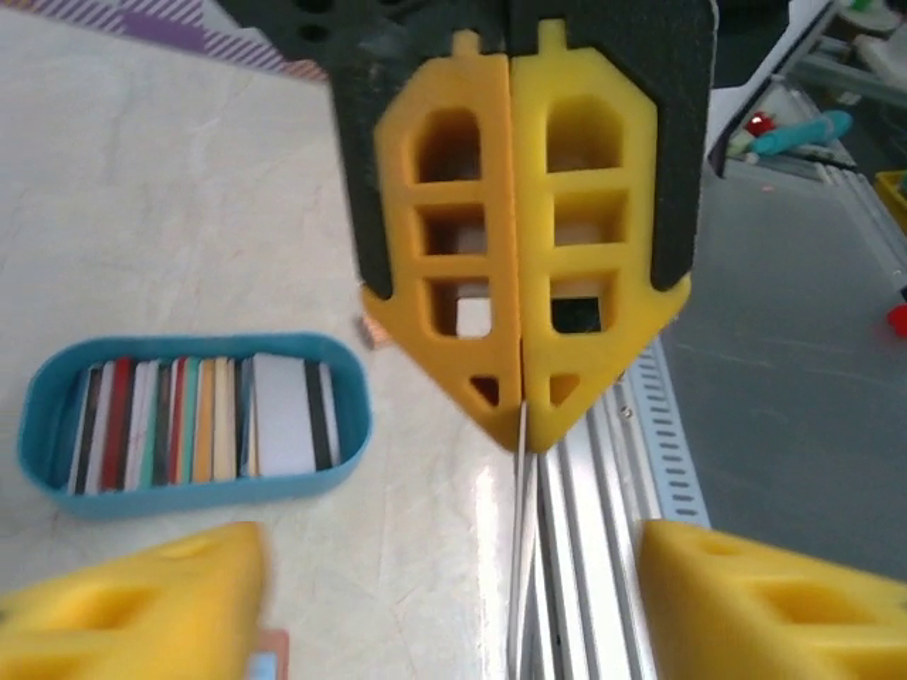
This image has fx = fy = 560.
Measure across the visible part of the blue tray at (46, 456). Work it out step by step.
Physical size ≈ 10.6 cm
Edge pixels: (193, 335), (197, 508)
Size in the image = sqrt((197 - 193)^2 + (508 - 335)^2) = 173 px
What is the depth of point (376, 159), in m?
0.08
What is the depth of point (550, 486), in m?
0.40
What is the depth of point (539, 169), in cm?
7.8
